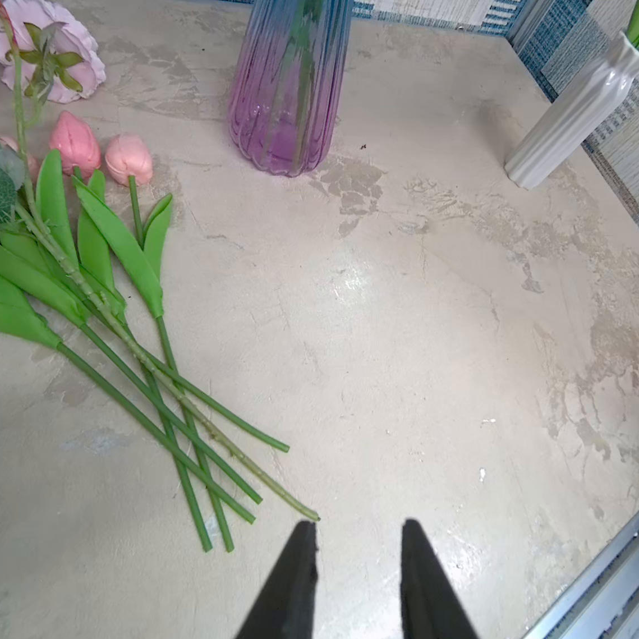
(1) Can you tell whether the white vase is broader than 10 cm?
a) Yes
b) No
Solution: b)
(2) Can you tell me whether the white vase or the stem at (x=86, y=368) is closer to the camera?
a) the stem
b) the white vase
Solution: a)
